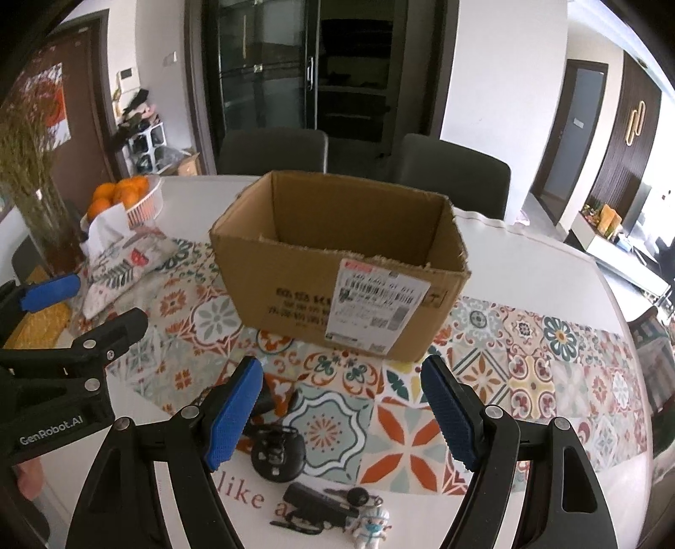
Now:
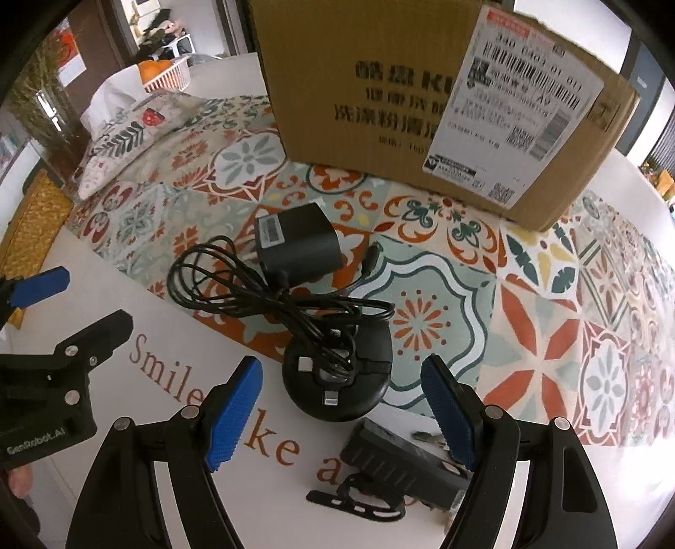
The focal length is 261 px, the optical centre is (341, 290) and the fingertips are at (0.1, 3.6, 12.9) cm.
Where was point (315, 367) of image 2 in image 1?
[267, 456]
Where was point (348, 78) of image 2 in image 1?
[273, 294]
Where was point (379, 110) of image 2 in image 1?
[293, 311]
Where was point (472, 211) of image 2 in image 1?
[362, 357]
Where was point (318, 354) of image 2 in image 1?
[267, 451]
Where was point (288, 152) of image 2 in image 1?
[243, 321]
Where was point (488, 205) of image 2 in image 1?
[372, 353]
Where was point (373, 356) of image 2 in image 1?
[295, 451]
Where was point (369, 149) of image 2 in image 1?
[292, 327]
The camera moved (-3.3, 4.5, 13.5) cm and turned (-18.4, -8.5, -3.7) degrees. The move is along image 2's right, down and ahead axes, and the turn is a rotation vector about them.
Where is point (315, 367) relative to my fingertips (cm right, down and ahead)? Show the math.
In image 1: (267, 456)
Lens distortion: too large to triangulate
Depth by eye ~ 11.6 cm
Right of the camera = (x - centre x) * depth / focal length = (315 - 341) * 11.6 / 261 = -1.2 cm
Down from the camera = (y - centre y) * depth / focal length = (367 - 290) * 11.6 / 261 = 3.4 cm
Offset = (right, down, depth) - fingertips = (-1.2, 3.4, 11.6) - (0.1, 3.6, 12.9) = (-1.3, -0.2, -1.3) cm
Between the fingers? yes
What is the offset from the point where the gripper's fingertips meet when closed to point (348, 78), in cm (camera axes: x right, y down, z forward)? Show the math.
In image 1: (273, 294)
Lens distortion: too large to triangulate
Depth by eye ~ 11.9 cm
Right of the camera ~ 0.4 cm
Down from the camera ~ -12.9 cm
Offset = (right, down, depth) - fingertips = (0.4, -12.9, 11.9) - (0.1, 3.6, 12.9) = (0.3, -16.5, -1.0) cm
Between the fingers? no
